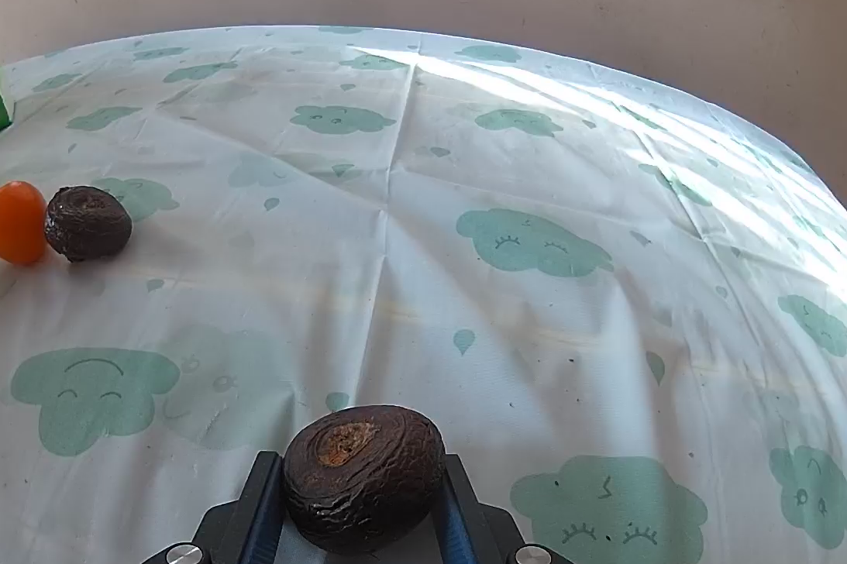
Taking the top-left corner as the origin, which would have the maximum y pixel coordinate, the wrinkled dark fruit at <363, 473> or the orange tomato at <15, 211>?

the wrinkled dark fruit

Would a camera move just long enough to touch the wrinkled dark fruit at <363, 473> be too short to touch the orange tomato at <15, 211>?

yes

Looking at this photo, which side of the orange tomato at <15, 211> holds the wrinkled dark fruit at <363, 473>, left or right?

right

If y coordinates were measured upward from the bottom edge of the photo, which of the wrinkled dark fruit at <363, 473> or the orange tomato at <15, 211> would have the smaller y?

the wrinkled dark fruit

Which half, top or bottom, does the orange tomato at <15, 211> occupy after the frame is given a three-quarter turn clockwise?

bottom

